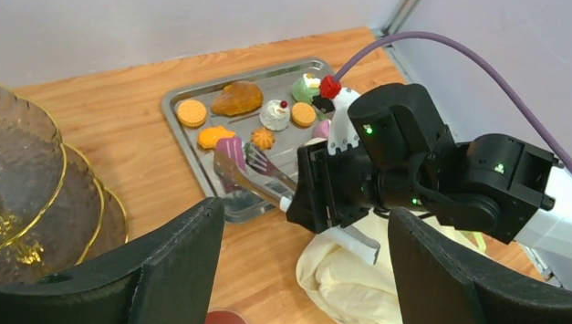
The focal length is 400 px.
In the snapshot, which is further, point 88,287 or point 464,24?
point 464,24

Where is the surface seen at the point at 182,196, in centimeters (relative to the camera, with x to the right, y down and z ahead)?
(-15.5, 5.2, 60.3)

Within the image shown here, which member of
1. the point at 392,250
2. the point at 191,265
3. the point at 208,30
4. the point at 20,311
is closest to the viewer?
the point at 20,311

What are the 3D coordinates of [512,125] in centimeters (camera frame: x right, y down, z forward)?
(46.5, -7.5, 78.0)

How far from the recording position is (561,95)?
0.684 m

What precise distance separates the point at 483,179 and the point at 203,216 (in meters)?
0.243

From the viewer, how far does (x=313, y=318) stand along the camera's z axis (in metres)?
0.569

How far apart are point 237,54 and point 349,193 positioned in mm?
456

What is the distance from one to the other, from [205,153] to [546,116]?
24.87 inches

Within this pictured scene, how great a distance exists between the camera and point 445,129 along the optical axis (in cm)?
34.9

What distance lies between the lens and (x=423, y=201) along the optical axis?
335 millimetres

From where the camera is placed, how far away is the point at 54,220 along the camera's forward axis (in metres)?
0.333

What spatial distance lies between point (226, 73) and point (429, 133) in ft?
1.626

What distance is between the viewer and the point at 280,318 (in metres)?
0.557

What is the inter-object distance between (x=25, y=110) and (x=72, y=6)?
0.889 ft

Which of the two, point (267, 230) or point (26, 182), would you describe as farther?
point (267, 230)

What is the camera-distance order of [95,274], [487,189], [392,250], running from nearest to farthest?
[95,274], [392,250], [487,189]

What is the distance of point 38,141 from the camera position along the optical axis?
32.3 cm

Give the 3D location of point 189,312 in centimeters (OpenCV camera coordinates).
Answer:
(-2.7, 4.2, 11.0)

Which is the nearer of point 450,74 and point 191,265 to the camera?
point 191,265

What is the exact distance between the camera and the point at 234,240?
593 mm

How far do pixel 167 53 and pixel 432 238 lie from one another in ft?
2.225

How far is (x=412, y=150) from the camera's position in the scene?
0.330m
